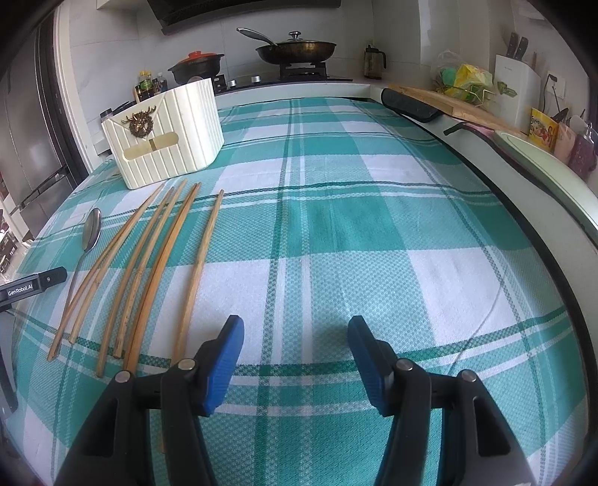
Input: Please report the distance between the lens and pixel (164, 139).
Output: 23.8 centimetres
Input: Depth estimate for pixel (335, 87), please.
Output: 54.4 centimetres
Input: distance from camera to pixel (445, 229)?
Output: 17.0 centimetres
Input: How far is pixel (182, 185) from me, looking through this camera?
Output: 25.3 centimetres
Input: pixel (378, 418) further from lens than pixel (136, 197)
Output: no
Input: From the camera, how far is pixel (381, 372)?
Output: 6.9 centimetres
